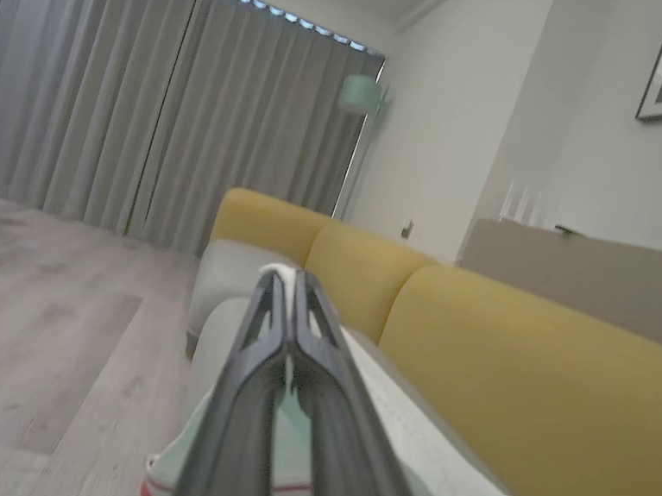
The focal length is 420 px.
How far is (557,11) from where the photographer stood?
67.86 inches

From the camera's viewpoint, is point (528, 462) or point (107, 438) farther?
point (107, 438)

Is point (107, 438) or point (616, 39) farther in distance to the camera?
point (616, 39)

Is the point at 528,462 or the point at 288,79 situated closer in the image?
the point at 528,462

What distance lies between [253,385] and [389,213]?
2487 millimetres

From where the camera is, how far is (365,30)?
339.7 cm

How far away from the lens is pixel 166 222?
322.0cm

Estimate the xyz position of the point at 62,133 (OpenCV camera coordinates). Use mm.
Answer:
(-1990, -858, 2919)

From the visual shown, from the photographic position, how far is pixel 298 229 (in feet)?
8.603

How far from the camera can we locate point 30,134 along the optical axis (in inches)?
112.13

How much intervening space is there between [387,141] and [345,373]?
2.959 m

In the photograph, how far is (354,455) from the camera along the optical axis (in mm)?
63

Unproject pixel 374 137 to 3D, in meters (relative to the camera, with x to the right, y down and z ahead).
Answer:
(0.315, -0.832, 3.228)

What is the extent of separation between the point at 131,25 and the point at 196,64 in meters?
0.531

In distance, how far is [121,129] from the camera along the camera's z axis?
3.023m

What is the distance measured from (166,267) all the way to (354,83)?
1.795m

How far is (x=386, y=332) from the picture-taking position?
1.494 m

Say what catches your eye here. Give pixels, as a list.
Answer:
- garment [425, 466]
